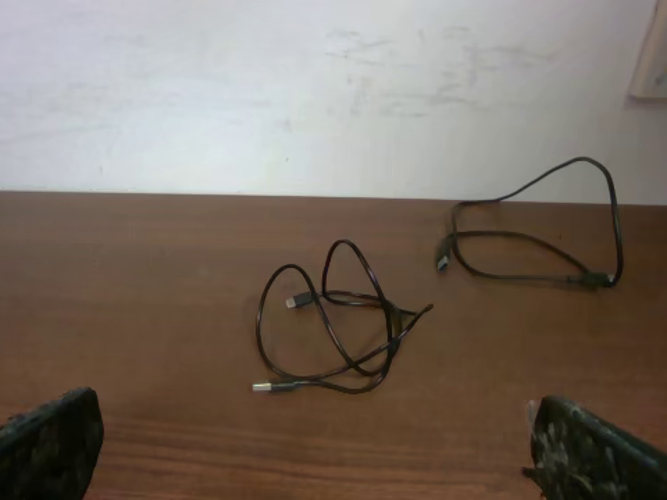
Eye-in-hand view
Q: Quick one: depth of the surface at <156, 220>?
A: 56 centimeters
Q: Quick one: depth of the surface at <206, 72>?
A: 55 centimeters
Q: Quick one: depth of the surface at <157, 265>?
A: 47 centimeters
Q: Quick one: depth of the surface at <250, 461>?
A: 27 centimeters
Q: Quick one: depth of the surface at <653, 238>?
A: 53 centimeters
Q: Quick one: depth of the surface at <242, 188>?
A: 63 centimeters
